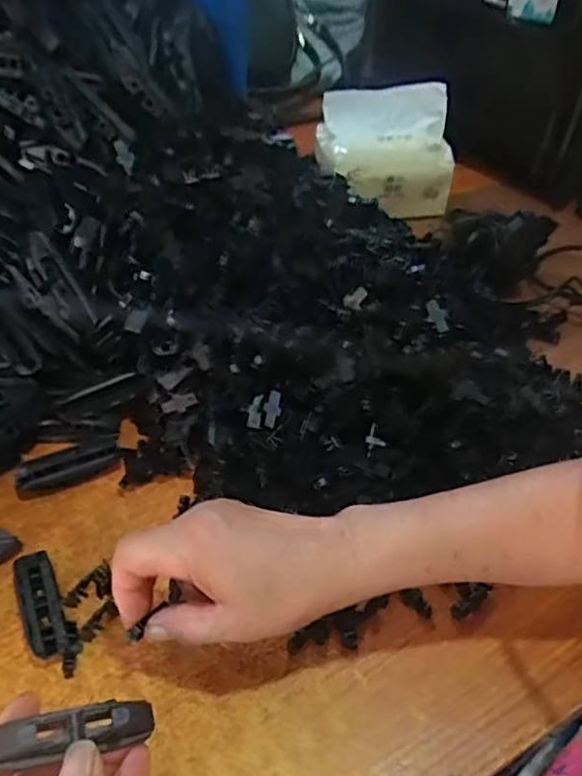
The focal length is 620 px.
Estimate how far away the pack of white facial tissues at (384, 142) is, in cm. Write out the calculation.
Edge pixels: (315, 151), (452, 151)
Actual size ≈ 14.5 cm
Size in pixels = 452 - 315 = 137 px
Distance from the camera = focal length * actual size / size in pixels = 620 * 14.5 / 137 = 65.6 cm
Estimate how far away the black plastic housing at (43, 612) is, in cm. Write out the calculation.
Edge pixels: (28, 554), (53, 659)
Actual size ≈ 6.7 cm
Size in pixels = sqrt((53 - 28)^2 + (659 - 554)^2) = 108 px
Distance from the camera = focal length * actual size / size in pixels = 620 * 6.7 / 108 = 38.5 cm
